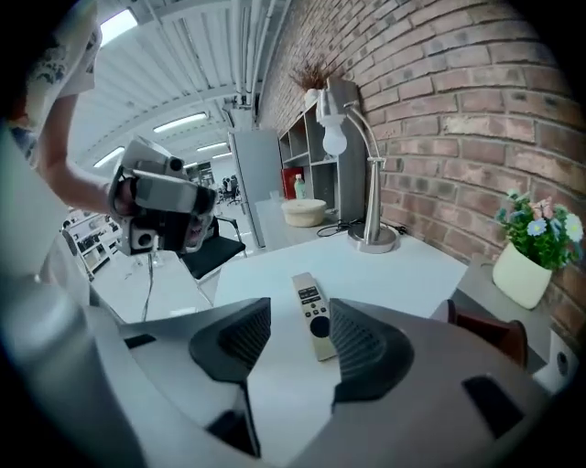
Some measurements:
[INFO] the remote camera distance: 20.6 cm.
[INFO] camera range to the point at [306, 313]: 20.9 cm.
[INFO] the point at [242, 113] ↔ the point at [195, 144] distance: 226.2 cm.
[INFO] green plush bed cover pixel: No green plush bed cover in view.
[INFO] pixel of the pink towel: Not found.
